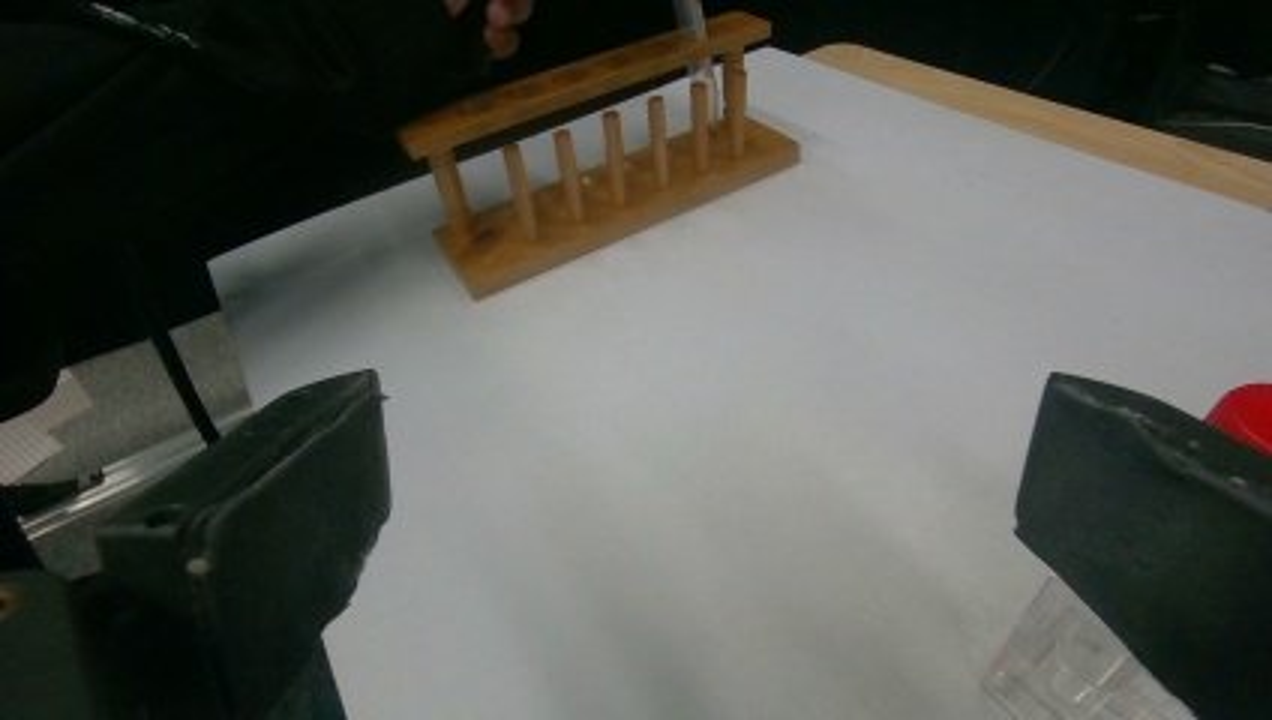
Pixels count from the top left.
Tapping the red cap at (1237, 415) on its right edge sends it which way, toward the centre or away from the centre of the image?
Toward the centre.
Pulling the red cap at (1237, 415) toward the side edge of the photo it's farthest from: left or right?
Left.
